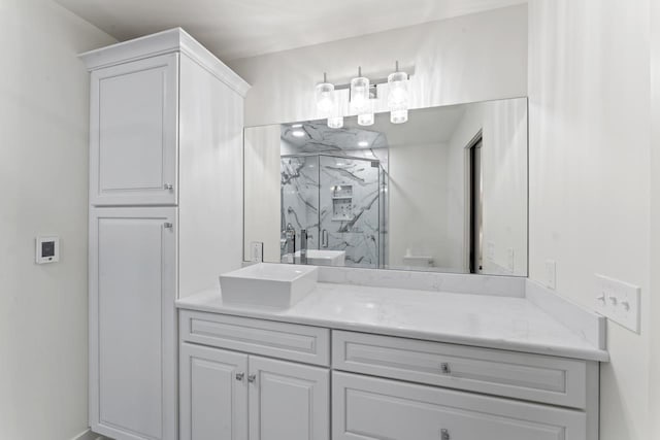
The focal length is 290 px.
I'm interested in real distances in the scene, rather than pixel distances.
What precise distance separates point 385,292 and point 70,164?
1877 millimetres

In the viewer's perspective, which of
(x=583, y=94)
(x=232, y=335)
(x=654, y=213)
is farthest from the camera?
(x=232, y=335)

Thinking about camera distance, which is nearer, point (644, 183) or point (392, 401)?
point (644, 183)

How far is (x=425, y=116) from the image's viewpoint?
1.70 meters

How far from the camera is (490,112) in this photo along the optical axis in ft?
5.24

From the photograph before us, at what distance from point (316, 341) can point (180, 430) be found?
91cm

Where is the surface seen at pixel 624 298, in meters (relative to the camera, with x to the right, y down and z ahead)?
(0.84, 0.22, 0.83)

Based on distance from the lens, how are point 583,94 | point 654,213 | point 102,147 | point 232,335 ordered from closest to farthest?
point 654,213 < point 583,94 < point 232,335 < point 102,147

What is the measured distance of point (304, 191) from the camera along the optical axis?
196cm

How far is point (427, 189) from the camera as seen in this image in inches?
68.1

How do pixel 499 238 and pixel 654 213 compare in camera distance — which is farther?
pixel 499 238

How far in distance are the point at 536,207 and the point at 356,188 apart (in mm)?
946

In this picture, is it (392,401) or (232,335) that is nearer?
(392,401)

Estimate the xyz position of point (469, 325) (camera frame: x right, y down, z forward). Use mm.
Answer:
(546, 411, 1147)

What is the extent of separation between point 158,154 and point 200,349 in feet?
3.31

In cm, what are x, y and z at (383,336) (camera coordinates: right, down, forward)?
(21, 46, 115)

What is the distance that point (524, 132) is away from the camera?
4.97ft

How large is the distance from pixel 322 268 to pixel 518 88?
4.88 ft

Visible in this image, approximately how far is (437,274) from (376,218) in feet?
1.56

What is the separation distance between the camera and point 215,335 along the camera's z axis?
1415mm

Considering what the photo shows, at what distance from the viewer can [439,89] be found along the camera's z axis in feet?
5.49

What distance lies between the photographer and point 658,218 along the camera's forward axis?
28.2 inches

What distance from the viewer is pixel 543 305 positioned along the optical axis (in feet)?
4.30
